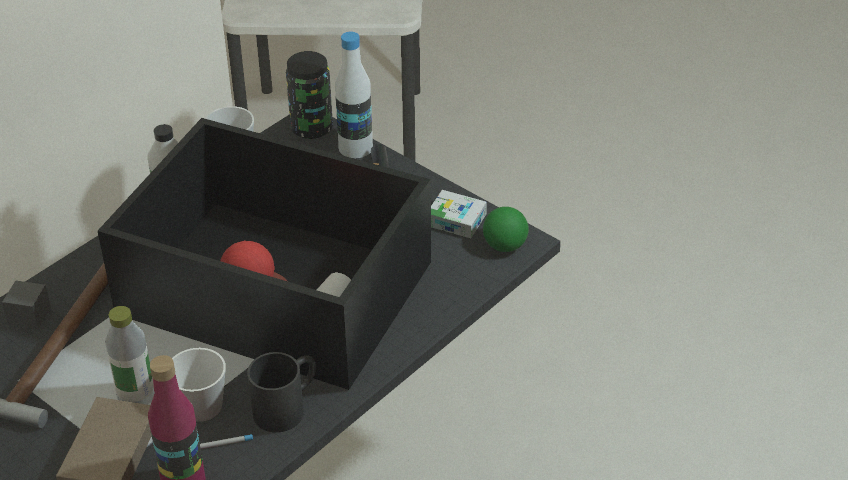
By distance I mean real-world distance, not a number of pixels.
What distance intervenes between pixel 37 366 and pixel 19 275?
525 millimetres

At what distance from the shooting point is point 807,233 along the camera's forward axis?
3275 millimetres

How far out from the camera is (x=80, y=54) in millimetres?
2467

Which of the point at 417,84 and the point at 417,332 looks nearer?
the point at 417,332

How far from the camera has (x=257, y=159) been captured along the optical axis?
2297 mm

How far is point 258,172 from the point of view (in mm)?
2315

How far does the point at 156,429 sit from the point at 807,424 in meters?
1.481

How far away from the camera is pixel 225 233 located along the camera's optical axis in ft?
7.715

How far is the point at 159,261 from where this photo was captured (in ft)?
6.853

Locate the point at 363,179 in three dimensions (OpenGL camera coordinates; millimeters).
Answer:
(-93, 93, -2228)

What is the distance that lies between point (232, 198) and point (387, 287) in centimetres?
38.6

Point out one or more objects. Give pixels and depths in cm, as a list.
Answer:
- box [457, 213]: 234.4 cm
- pen [226, 441]: 201.7 cm

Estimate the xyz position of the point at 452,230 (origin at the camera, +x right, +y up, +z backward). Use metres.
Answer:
(0.046, 0.015, -2.346)

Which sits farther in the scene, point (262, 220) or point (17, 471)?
point (262, 220)

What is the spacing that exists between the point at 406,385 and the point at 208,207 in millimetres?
725

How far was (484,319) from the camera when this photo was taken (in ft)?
10.091

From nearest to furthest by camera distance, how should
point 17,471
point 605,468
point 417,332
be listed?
point 17,471, point 417,332, point 605,468

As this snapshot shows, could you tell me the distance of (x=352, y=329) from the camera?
2.040 metres
